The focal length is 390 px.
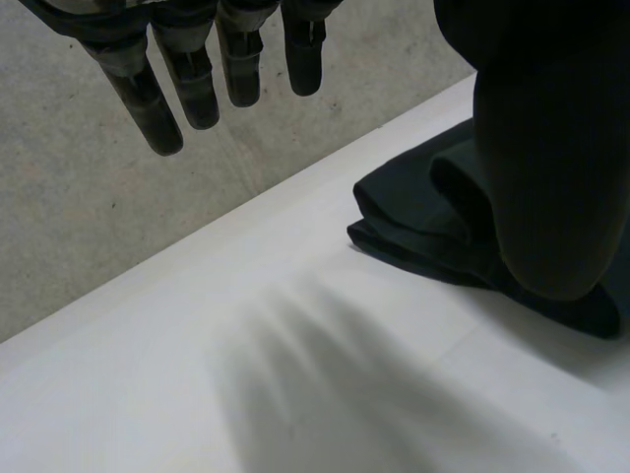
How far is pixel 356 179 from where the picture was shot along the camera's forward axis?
1.665 feet

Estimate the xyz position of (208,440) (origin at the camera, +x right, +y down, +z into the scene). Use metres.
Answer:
(-0.058, 0.108, 0.207)

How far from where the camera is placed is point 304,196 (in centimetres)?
54.3

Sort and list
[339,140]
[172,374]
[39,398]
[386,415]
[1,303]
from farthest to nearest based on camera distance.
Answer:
[339,140] → [1,303] → [39,398] → [172,374] → [386,415]

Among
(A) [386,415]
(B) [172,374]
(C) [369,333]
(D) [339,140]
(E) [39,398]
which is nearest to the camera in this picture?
(A) [386,415]

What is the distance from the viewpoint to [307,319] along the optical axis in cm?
26.8

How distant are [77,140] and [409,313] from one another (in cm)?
56.0

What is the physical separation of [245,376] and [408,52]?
73.3 cm

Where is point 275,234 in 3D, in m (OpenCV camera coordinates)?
(-0.048, -0.007, 0.459)

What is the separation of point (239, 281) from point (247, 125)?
37.2 centimetres

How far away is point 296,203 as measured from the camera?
0.530 m

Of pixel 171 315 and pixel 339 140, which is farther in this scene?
pixel 339 140

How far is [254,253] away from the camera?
42.9cm

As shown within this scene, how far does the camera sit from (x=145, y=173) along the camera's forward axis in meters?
0.611

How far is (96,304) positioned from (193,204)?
0.213m

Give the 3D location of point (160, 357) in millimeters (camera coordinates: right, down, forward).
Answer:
(-126, 95, 312)

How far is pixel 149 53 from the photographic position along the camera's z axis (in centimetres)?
57.8

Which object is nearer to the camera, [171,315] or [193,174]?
[171,315]

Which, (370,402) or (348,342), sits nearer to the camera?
(370,402)

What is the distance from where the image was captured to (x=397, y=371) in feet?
0.642

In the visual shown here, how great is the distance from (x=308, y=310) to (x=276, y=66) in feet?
1.721

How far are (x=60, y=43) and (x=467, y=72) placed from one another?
75.5cm

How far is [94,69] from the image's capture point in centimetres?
55.5
